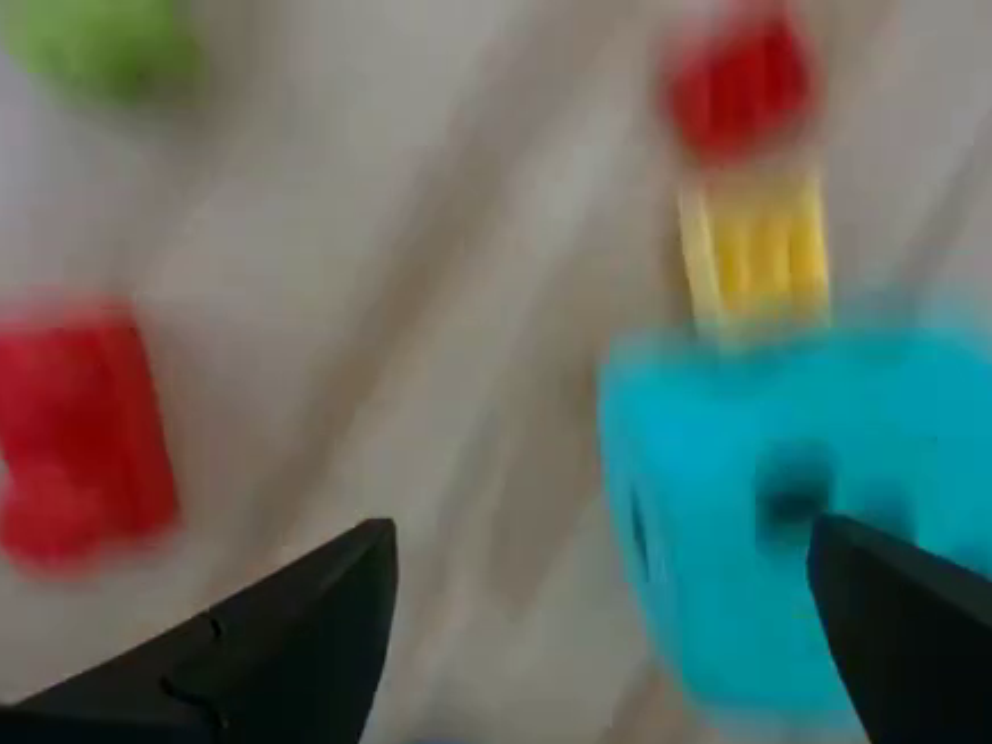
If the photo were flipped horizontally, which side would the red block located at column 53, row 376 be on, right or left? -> right
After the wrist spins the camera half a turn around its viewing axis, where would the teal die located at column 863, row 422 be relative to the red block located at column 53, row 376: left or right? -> left
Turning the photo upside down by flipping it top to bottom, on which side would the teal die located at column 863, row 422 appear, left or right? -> right
